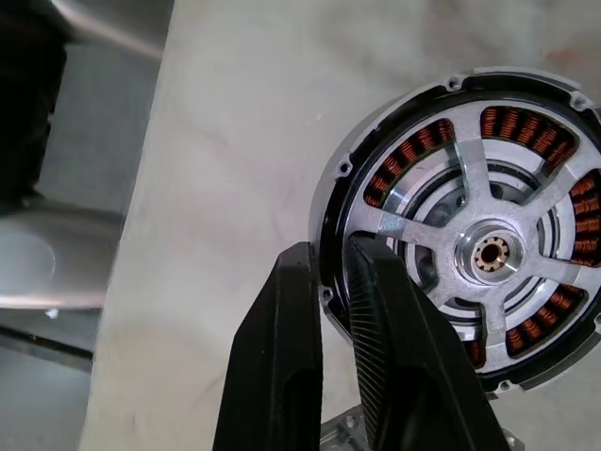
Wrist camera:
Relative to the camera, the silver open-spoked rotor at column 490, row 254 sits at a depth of ten centimetres.
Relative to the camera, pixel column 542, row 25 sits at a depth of fifteen centimetres.
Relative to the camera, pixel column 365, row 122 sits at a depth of ten centimetres.
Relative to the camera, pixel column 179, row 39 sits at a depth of sixteen centimetres.
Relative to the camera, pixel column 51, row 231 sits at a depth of thirty centimetres.
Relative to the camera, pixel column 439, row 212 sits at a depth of ten centimetres.
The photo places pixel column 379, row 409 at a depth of seven centimetres.
